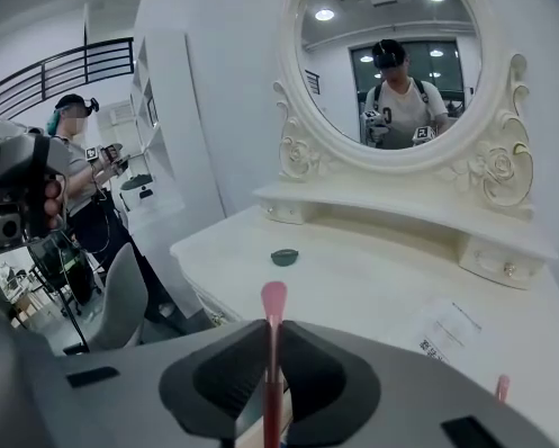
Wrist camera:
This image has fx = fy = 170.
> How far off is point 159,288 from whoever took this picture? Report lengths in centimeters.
103.4 cm
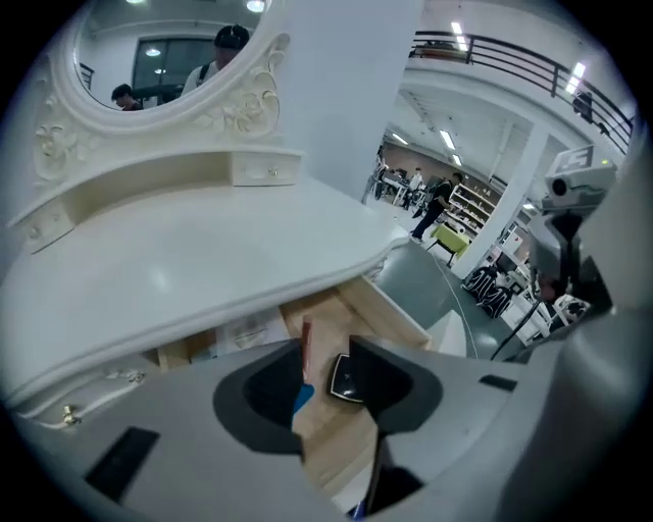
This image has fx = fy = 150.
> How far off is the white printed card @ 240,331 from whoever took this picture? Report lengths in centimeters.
20.8 cm
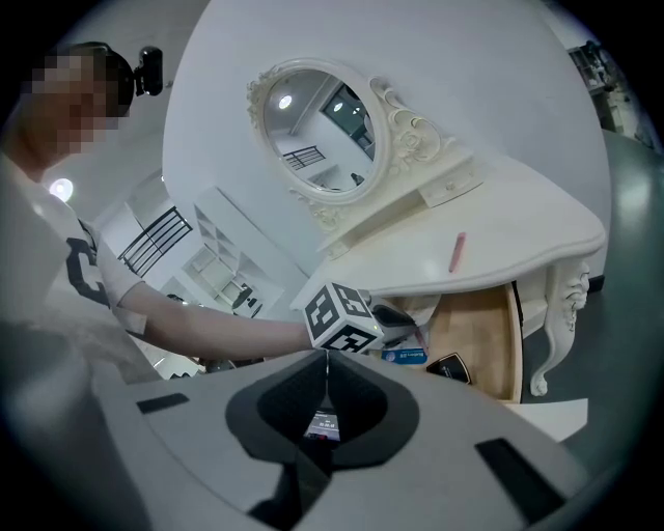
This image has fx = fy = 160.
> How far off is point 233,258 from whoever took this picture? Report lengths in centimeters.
149.9 cm
